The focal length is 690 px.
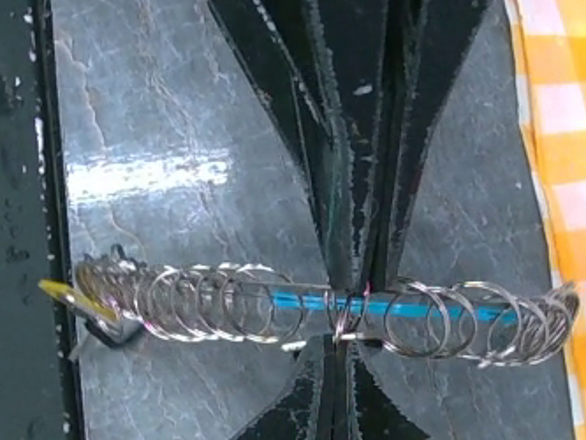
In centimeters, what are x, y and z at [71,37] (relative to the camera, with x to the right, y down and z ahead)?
(-10.5, -8.6, 34.0)

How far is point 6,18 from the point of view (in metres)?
0.338

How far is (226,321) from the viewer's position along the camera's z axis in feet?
0.566

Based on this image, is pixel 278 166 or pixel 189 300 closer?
pixel 189 300

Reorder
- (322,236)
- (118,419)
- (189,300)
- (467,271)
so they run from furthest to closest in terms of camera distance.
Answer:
(467,271), (118,419), (189,300), (322,236)

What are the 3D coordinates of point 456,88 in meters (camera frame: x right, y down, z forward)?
(0.083, -0.066, 0.348)

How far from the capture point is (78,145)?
330mm

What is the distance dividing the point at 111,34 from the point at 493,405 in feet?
0.836

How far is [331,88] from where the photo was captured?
0.118m

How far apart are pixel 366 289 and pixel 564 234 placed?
21.2 cm

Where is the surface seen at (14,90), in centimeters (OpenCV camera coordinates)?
(-12.8, -5.9, 33.2)

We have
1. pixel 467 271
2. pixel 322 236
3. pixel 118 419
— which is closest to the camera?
pixel 322 236

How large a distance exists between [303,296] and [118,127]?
0.199 metres

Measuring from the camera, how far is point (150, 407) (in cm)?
31.0

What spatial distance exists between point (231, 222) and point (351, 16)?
223 millimetres

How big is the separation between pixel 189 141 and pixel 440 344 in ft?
0.664

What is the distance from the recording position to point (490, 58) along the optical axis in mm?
351

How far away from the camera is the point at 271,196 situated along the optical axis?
0.331m

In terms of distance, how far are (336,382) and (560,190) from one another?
251mm

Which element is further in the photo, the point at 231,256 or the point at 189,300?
the point at 231,256

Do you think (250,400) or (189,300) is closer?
(189,300)

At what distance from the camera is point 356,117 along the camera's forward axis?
0.122 metres

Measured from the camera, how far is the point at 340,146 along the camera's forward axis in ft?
0.413
